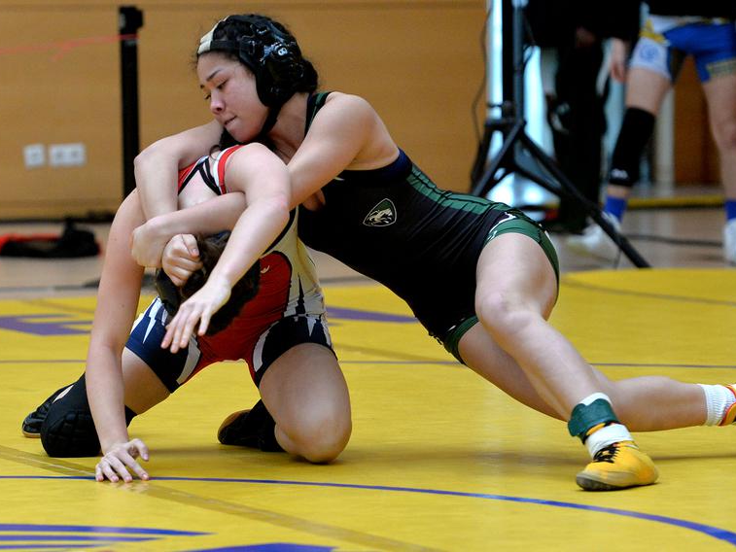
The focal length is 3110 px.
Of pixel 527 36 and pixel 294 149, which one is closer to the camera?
pixel 294 149

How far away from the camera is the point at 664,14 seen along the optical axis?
12.5 m

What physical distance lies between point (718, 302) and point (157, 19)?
856 centimetres

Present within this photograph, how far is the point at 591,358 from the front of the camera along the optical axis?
8162 millimetres

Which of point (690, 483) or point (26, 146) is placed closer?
point (690, 483)

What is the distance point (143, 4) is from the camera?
1851 centimetres

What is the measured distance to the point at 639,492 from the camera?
507cm

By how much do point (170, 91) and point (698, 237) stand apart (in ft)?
13.7

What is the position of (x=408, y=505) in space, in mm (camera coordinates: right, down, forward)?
(65, 365, 4929)

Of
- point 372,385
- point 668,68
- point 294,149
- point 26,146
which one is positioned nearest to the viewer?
point 294,149

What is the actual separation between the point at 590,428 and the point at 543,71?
14680 millimetres

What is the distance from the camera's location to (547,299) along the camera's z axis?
5.67 m

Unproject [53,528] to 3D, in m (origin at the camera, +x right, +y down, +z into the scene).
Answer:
(-0.47, 0.38, 4.63)

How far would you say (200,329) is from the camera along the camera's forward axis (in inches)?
184

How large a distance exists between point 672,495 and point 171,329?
35.6 inches

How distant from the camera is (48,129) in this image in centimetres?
1826

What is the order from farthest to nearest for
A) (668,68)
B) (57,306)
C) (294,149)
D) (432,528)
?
1. (668,68)
2. (57,306)
3. (294,149)
4. (432,528)

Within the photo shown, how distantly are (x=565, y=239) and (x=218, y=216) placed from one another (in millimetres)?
9976

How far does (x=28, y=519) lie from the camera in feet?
15.6

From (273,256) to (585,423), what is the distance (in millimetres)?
974

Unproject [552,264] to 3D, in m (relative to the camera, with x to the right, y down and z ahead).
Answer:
(0.35, -0.02, 5.88)

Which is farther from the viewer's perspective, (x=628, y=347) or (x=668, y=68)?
(x=668, y=68)

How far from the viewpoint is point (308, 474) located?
5512 millimetres
